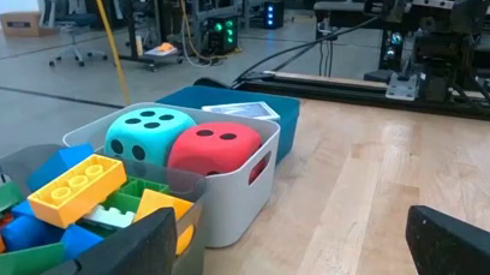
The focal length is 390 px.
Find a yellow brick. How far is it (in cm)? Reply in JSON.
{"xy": [79, 189], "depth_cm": 28.4}
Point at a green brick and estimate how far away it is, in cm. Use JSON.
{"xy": [5, 269], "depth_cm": 23.3}
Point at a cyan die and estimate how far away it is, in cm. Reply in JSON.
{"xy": [144, 131], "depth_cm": 39.8}
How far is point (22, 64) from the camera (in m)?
4.658
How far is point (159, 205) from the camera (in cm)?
27.6
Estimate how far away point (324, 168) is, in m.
0.500
